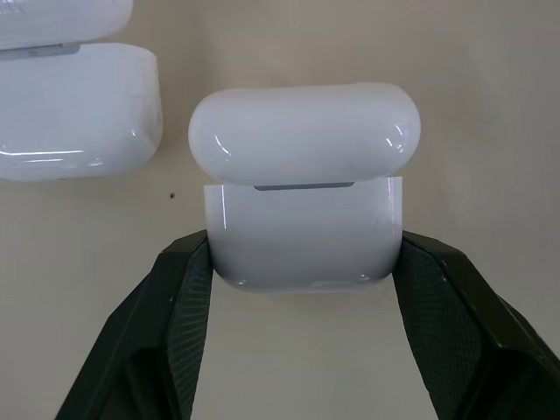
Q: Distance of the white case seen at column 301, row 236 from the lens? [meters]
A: Somewhere near 0.084 m.
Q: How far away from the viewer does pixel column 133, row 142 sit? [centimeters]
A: Estimated at 8.9 cm.
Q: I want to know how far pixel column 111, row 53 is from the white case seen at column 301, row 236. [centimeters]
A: Estimated: 6.6 cm.
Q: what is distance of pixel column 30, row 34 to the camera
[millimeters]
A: Close to 81 mm.
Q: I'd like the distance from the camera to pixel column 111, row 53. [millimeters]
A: Close to 86 mm.
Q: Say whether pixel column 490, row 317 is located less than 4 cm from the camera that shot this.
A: no
